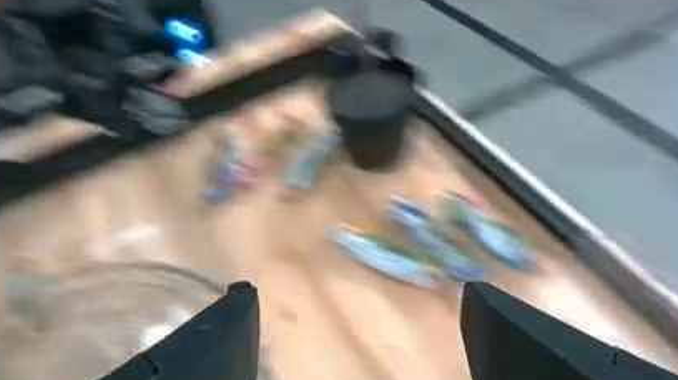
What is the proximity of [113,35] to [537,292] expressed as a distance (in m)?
0.485

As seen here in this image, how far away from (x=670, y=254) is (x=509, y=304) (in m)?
1.682

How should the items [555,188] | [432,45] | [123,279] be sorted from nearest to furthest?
[123,279] → [555,188] → [432,45]

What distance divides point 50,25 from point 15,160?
0.355 metres

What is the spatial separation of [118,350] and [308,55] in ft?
1.745

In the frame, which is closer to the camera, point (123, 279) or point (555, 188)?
point (123, 279)

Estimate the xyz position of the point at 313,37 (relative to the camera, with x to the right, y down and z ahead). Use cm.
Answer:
(-4.3, -25.1, 90.6)

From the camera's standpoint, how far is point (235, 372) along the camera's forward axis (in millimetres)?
81

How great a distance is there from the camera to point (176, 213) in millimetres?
668

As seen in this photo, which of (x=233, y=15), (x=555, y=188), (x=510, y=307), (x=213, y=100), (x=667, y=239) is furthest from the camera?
(x=233, y=15)

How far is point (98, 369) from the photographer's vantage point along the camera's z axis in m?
0.516

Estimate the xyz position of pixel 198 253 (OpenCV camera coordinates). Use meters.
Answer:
(-0.162, 0.073, 0.614)

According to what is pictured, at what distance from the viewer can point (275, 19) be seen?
9.355 feet

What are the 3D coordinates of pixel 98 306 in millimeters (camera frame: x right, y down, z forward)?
(-263, 127, 575)

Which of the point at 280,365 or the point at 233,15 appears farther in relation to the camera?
the point at 233,15

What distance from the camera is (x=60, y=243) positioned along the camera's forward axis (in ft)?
2.165

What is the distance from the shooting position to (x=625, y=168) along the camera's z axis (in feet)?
5.815

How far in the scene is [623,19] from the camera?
2.391 meters

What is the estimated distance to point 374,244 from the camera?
1.915 ft

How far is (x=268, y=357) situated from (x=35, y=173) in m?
0.450

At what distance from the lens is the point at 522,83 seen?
217.3 centimetres

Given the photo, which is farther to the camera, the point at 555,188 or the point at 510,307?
the point at 555,188

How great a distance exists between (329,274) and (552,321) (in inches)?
19.29
